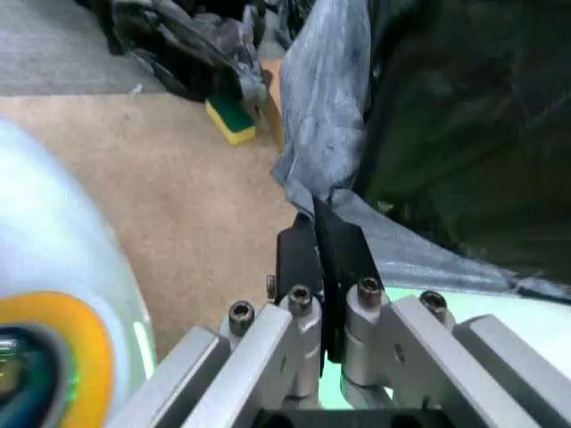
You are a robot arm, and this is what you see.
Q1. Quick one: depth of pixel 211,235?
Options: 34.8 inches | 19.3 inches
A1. 19.3 inches

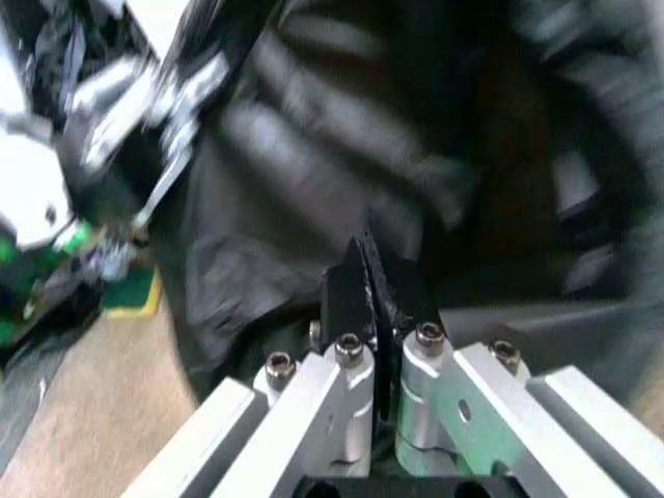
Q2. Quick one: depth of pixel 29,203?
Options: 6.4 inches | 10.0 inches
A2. 6.4 inches

